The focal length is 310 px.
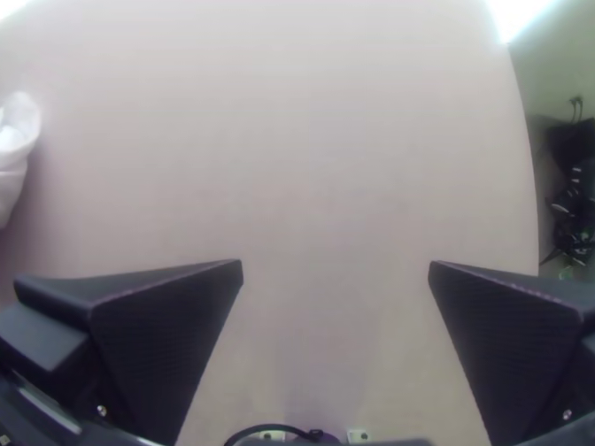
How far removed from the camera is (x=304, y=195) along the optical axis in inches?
10.83

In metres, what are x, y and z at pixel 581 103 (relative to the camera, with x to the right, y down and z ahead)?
(1.181, -0.473, 0.779)

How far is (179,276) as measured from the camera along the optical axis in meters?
0.074

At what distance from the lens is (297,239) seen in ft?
0.896

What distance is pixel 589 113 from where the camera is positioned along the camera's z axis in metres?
0.811

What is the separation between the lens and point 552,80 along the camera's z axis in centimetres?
73.0

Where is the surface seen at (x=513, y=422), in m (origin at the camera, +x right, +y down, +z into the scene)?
(0.051, 0.054, 0.050)

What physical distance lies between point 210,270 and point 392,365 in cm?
24.6

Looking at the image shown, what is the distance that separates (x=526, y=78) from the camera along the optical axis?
0.789m

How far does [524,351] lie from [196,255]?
0.266 meters

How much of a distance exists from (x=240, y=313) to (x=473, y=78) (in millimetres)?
356

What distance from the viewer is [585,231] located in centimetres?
101.0

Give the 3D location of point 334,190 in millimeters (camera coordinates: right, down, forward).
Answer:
(33, -29, 275)

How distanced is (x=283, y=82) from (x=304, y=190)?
11.3cm

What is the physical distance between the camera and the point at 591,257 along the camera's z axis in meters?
1.017

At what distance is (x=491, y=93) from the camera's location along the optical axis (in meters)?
0.277

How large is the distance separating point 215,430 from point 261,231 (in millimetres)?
226

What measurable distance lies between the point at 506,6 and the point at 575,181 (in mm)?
1053
